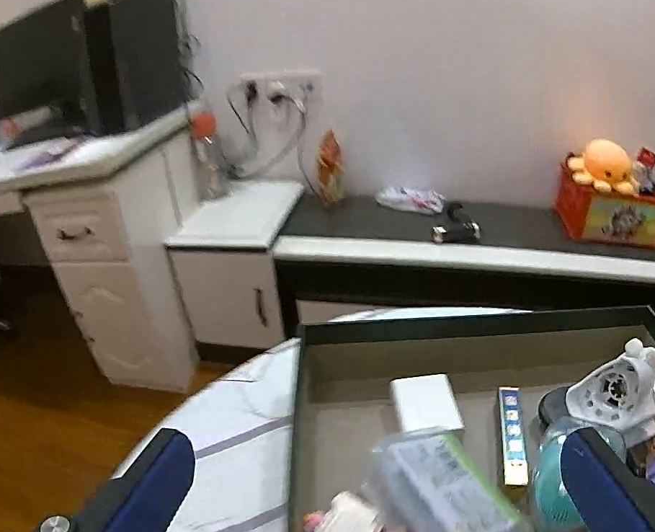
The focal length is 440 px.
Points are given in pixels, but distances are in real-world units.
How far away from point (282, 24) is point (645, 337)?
47.91 inches

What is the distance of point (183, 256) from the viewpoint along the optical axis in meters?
1.156

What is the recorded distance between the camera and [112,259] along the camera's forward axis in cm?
101.1

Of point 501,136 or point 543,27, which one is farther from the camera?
point 501,136

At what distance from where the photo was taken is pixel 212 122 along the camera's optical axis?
1.251m

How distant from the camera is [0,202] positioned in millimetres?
960

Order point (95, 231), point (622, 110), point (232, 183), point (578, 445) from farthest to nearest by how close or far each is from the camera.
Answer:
point (232, 183), point (622, 110), point (95, 231), point (578, 445)

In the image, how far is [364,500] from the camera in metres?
0.238

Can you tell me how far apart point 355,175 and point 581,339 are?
3.676 feet

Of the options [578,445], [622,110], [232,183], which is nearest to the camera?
[578,445]

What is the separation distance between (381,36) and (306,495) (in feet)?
3.938

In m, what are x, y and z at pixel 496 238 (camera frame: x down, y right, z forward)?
(-0.079, 0.447, 1.120)

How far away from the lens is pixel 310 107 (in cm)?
127.6

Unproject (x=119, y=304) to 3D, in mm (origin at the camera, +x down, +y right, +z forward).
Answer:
(92, -559, 1093)

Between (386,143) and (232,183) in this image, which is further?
(232,183)

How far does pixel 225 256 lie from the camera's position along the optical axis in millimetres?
1133

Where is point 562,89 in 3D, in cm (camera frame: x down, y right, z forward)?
(-53.4, 66.6, 109.2)

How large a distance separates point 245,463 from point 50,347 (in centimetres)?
157.8

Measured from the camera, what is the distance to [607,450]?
3.24 inches

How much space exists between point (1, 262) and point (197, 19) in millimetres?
1681

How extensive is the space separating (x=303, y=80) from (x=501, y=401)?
1.172 m

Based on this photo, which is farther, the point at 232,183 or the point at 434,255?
the point at 232,183

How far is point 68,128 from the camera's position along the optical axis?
116.2cm
